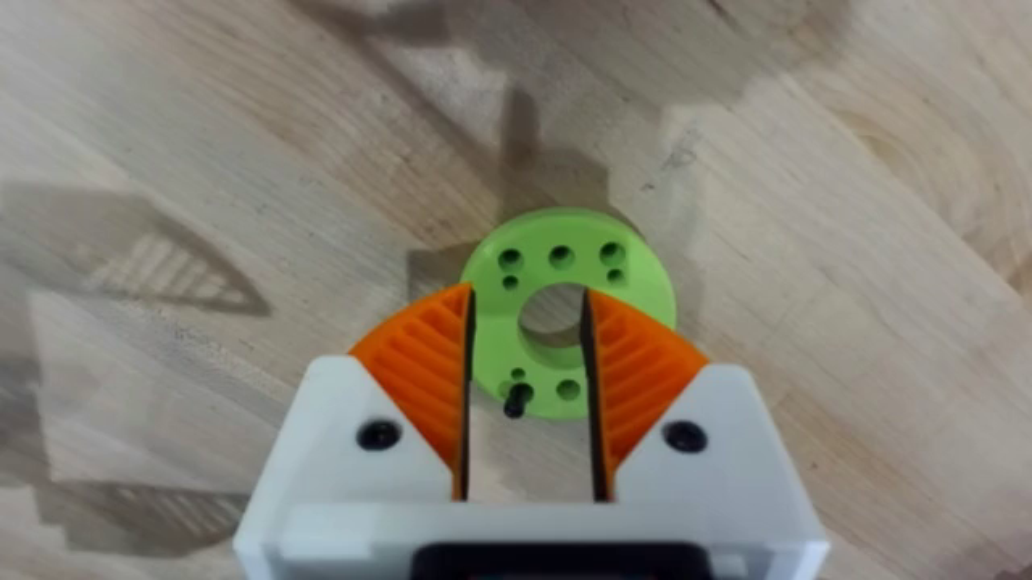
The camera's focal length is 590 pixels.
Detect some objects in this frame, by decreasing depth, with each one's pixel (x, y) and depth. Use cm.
1. black peg: [516, 400], 24.1 cm
2. green round disc: [529, 253], 22.5 cm

